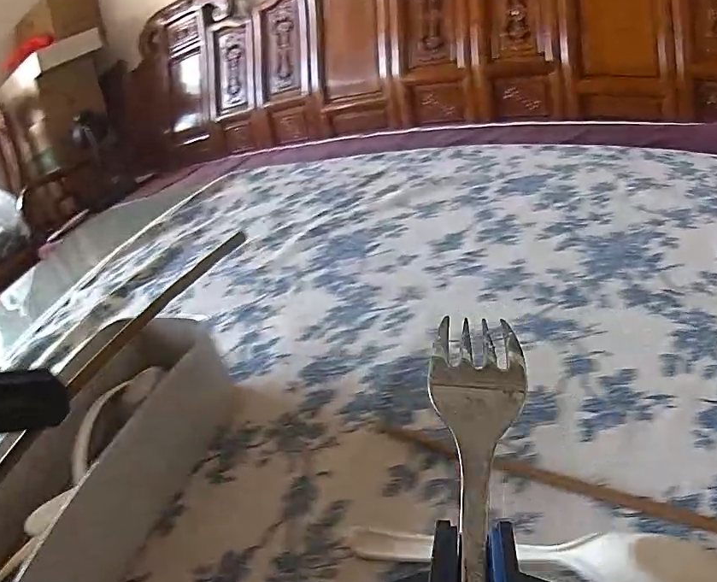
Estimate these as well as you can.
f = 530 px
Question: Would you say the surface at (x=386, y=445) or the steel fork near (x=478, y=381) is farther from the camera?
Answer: It would be the surface at (x=386, y=445).

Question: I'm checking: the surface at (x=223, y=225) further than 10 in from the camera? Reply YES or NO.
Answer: YES.

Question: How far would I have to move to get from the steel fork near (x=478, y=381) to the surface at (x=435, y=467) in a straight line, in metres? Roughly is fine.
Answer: Roughly 0.11 m in a straight line.

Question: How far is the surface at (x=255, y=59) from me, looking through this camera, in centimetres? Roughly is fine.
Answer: Its depth is about 158 cm.

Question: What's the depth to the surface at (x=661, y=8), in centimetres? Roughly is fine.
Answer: The surface at (x=661, y=8) sits about 94 cm away.

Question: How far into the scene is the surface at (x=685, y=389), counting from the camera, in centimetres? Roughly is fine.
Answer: 22 cm from the camera.

